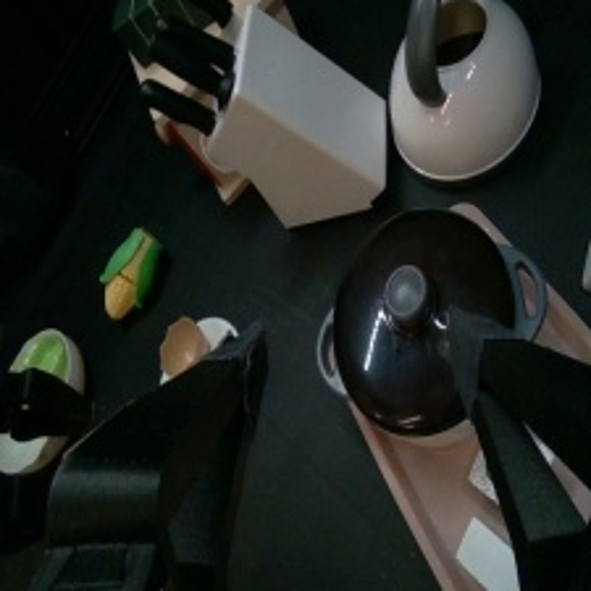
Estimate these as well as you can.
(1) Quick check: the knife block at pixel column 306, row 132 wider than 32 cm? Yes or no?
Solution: no
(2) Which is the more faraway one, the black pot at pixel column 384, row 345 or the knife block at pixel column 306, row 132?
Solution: the knife block
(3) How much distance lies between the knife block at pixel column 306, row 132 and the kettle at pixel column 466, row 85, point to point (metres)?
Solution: 0.124 m
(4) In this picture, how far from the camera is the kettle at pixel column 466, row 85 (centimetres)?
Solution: 30.5 cm
